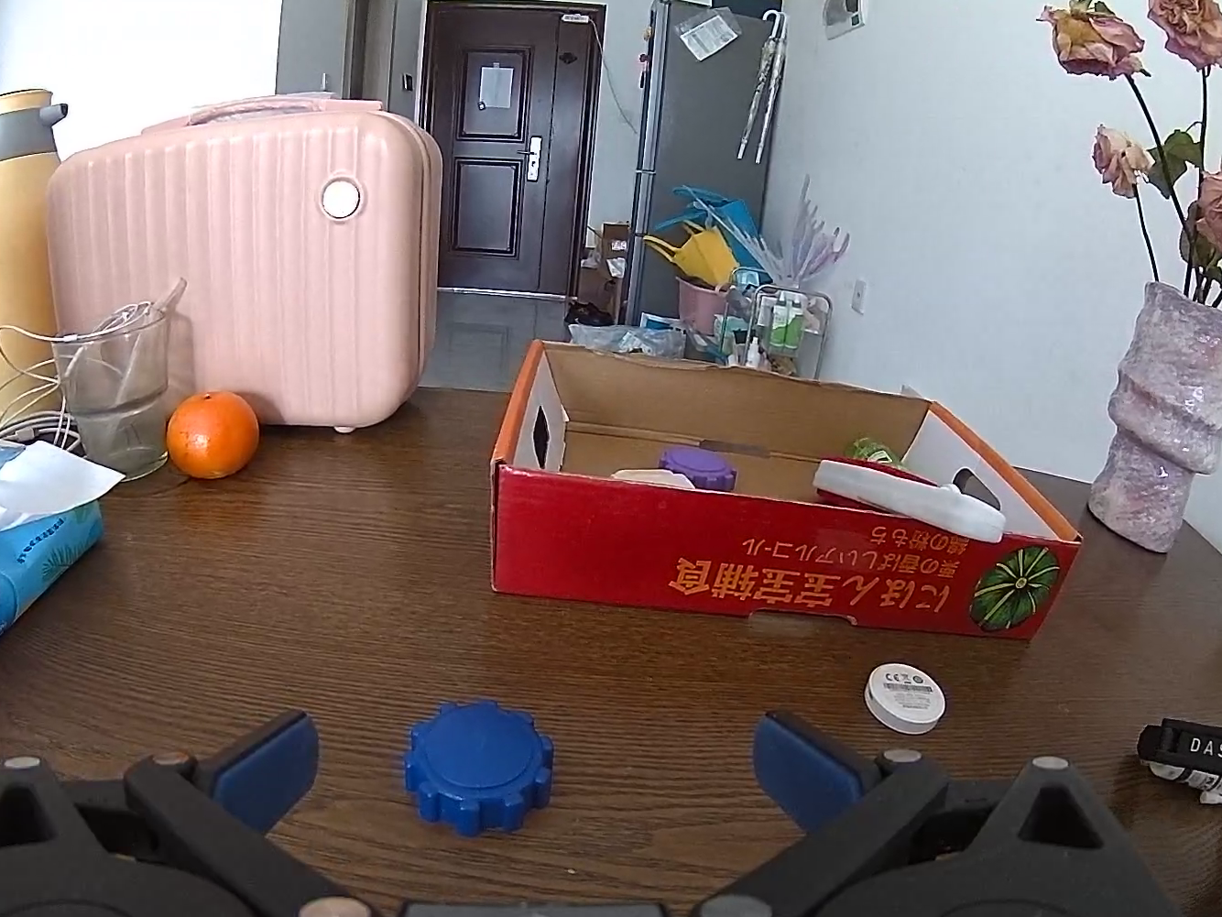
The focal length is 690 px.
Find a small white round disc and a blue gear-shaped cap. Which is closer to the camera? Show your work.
Small white round disc: pixel (904, 696), depth ≈ 27.9 cm
Blue gear-shaped cap: pixel (480, 779), depth ≈ 22.3 cm
Comparison: 22.3 < 27.9
Answer: blue gear-shaped cap
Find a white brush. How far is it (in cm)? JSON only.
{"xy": [909, 497], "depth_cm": 29.4}
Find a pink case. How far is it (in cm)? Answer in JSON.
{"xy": [240, 273], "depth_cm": 41.4}
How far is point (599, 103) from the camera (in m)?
3.82
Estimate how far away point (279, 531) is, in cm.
37.7
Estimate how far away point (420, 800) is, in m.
0.22
